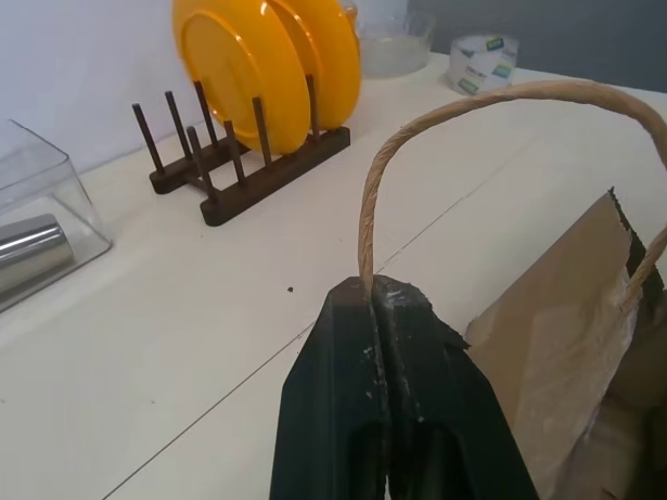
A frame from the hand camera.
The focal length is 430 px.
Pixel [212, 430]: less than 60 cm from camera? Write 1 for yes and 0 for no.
1
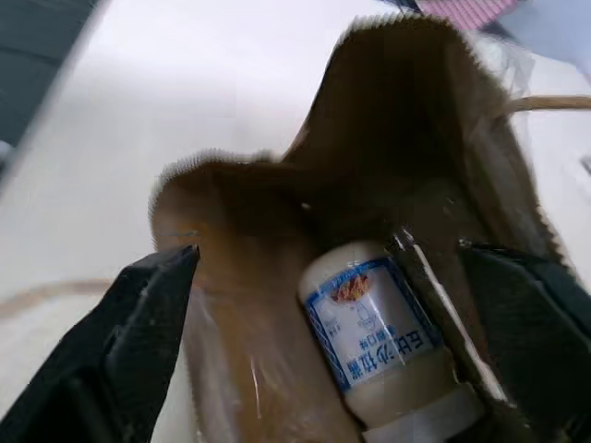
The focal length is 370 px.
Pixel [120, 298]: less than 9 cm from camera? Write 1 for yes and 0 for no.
1
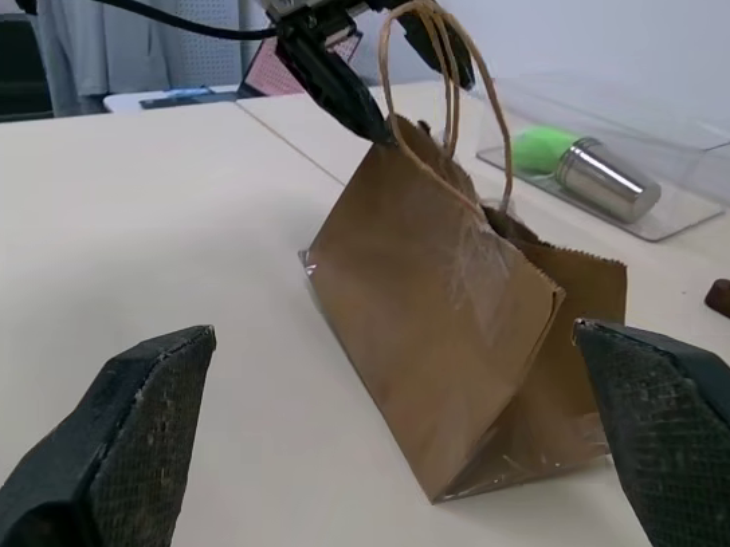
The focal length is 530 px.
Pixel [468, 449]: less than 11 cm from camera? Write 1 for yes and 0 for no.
0
